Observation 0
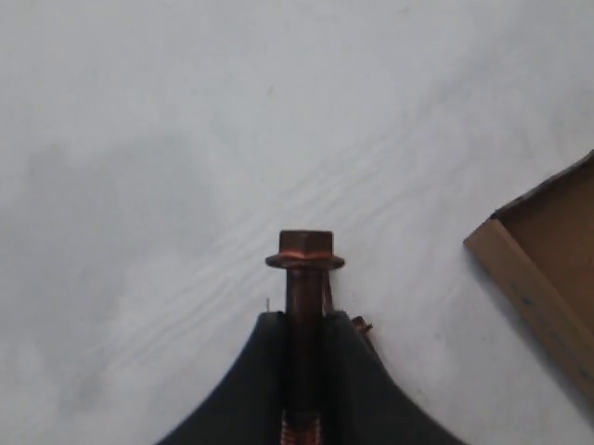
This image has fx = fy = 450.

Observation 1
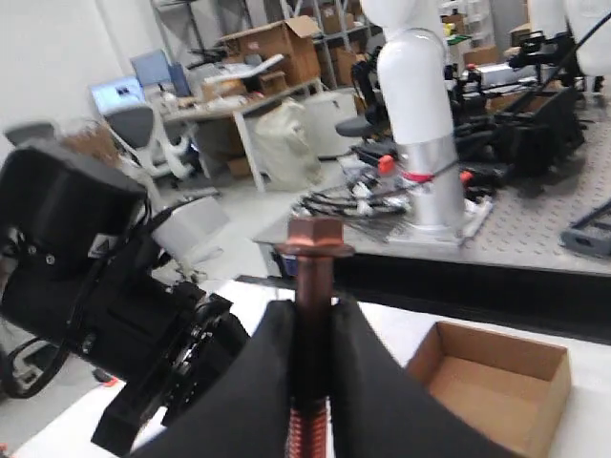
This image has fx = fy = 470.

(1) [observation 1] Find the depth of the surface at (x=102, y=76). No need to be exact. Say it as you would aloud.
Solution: Three hundred ninety-three centimetres
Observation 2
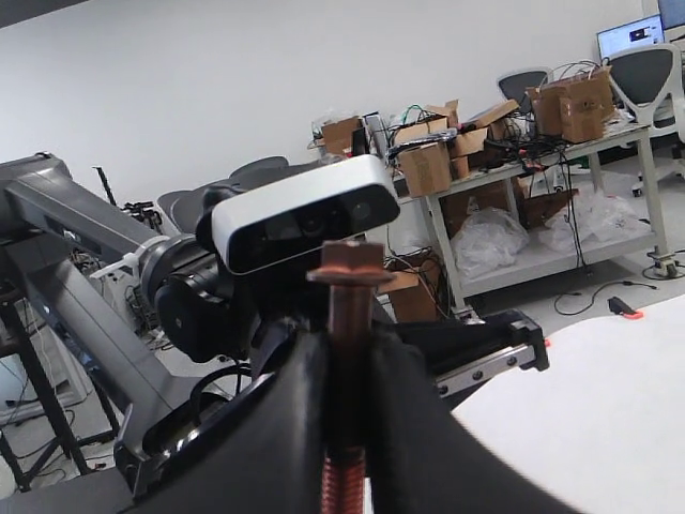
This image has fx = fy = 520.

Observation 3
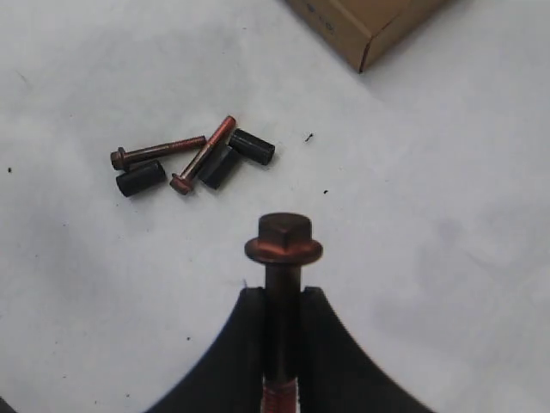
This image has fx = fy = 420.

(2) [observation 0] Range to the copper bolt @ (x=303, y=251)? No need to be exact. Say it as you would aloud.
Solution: Ten centimetres
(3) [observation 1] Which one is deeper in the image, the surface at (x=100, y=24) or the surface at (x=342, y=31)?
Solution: The surface at (x=342, y=31)
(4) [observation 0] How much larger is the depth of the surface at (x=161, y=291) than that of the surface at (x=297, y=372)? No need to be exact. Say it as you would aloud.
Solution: Seventeen centimetres
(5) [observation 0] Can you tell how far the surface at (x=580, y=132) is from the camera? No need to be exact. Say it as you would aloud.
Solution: Twenty-eight centimetres
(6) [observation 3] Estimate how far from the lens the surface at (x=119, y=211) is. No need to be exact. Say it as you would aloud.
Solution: Thirty-three centimetres
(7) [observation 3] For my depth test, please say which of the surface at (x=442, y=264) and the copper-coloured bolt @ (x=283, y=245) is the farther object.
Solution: The surface at (x=442, y=264)
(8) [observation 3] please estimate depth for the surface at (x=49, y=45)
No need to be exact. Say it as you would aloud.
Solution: Thirty-six centimetres
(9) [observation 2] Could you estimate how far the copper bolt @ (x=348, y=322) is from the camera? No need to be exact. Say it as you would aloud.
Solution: Ten centimetres
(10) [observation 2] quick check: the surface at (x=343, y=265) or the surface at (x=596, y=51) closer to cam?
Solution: The surface at (x=343, y=265)
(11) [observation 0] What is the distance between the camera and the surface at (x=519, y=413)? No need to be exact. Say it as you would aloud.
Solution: Twenty-four centimetres
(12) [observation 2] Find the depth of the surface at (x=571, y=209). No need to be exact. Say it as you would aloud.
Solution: Two hundred fifty-five centimetres
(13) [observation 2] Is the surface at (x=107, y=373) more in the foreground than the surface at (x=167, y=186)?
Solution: Yep
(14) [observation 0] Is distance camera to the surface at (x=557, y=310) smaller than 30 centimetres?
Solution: Yep
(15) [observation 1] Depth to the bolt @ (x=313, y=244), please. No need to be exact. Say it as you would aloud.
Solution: Ten centimetres
